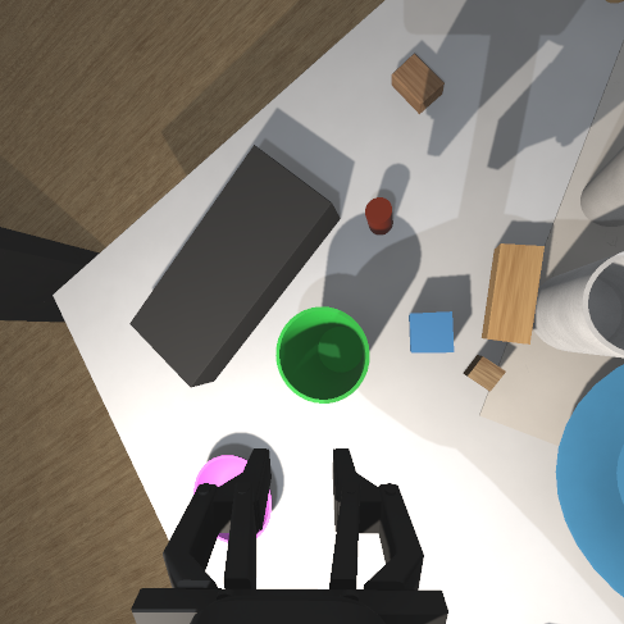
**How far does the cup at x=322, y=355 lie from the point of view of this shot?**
around 32.3 centimeters

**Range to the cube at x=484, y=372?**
around 26.3 centimeters

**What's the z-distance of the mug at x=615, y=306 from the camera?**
around 25.6 centimeters

